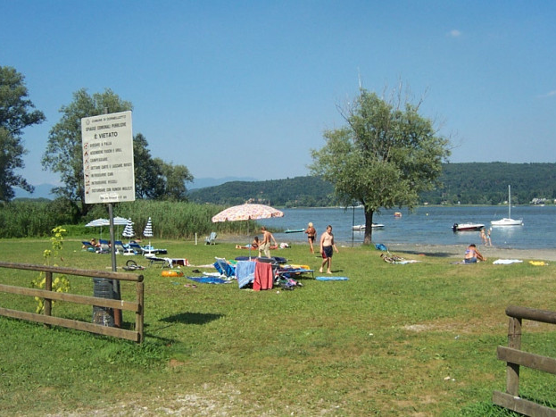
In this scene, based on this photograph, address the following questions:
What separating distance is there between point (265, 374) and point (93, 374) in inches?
78.6

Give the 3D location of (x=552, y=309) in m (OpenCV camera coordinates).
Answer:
(5.43, 1.99, 11.28)

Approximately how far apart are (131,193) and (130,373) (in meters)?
2.84

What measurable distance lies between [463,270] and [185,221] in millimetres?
26104

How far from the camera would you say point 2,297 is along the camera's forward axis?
11.6m

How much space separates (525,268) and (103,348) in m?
14.1

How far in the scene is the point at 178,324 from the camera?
374 inches

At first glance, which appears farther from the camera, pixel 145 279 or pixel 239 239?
pixel 239 239

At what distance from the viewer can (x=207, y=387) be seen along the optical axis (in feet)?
20.2

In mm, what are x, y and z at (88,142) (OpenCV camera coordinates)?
(-2954, -1031, 8781)

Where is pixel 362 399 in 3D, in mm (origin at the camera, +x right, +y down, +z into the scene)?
(863, 1946, 5783)

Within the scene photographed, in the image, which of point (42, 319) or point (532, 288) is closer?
point (42, 319)

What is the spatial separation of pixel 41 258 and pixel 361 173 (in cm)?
1639

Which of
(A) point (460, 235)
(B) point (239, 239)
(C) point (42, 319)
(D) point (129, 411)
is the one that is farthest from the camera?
(A) point (460, 235)

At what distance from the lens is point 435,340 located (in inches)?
336

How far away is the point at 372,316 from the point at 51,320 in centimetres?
558

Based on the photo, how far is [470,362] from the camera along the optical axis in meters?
7.20

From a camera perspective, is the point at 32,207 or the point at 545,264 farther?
the point at 32,207

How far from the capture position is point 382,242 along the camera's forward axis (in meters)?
44.2

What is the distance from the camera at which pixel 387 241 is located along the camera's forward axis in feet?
150

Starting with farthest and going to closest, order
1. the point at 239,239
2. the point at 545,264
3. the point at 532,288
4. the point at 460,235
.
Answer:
the point at 460,235 > the point at 239,239 > the point at 545,264 > the point at 532,288

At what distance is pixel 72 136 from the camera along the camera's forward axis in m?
49.8

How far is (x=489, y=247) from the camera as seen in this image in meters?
37.5
